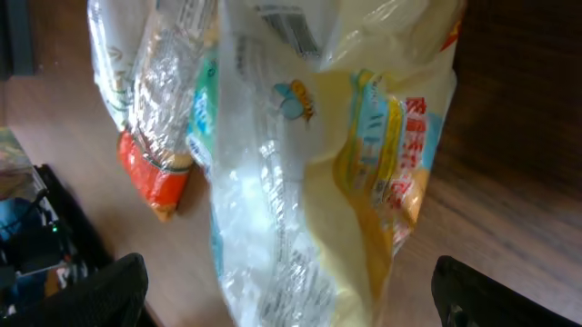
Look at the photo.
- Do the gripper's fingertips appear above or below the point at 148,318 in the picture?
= Above
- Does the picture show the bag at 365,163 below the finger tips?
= Nope
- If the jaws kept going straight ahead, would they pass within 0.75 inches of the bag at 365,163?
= Nope
